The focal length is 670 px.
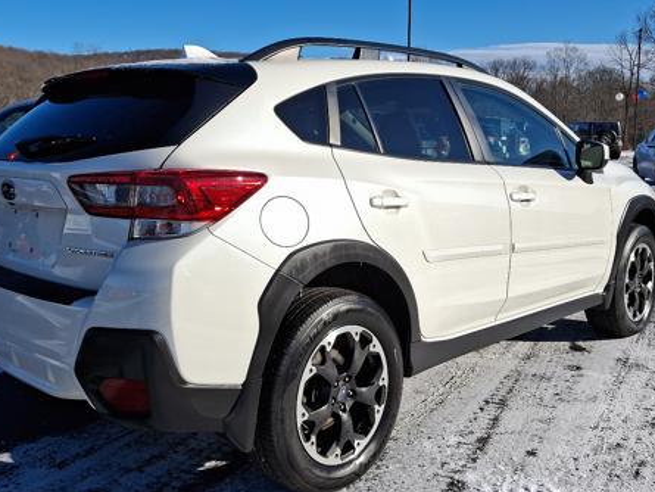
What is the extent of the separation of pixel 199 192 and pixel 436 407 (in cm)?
194

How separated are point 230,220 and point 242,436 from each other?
763 mm

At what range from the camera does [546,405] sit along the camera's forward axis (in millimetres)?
3614

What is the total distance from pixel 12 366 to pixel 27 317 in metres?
0.28

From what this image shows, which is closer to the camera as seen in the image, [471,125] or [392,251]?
[392,251]

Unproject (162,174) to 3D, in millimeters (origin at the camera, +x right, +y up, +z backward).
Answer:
(-553, 240, -2224)

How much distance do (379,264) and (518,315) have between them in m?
1.29

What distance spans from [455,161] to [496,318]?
2.77 ft

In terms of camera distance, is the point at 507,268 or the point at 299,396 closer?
the point at 299,396

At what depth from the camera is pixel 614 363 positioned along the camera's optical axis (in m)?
4.30

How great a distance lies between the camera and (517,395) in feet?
12.3

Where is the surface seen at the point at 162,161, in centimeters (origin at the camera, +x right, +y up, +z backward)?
(-56, 29, -226)

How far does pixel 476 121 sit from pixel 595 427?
1.60 meters

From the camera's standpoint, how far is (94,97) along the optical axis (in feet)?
9.10

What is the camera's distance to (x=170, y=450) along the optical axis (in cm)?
305

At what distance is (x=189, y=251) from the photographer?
7.14 ft

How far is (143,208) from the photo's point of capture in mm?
2230

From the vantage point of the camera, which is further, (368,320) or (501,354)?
(501,354)

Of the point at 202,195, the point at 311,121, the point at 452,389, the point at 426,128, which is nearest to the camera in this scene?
the point at 202,195

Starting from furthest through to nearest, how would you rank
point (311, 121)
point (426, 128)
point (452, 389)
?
point (452, 389) → point (426, 128) → point (311, 121)

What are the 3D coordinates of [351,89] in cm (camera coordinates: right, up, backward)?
(10, 68, -290)

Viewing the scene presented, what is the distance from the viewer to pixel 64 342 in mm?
2305

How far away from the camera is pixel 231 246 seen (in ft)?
7.37
